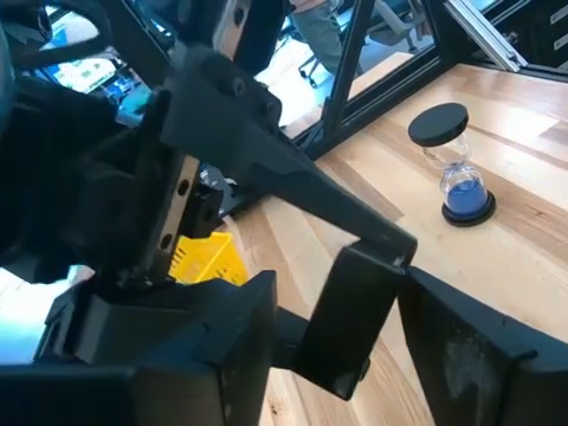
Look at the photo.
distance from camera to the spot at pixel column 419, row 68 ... 580 mm
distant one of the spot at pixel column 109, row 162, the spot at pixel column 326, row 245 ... the spot at pixel column 326, row 245
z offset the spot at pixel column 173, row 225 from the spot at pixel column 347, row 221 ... 29 mm
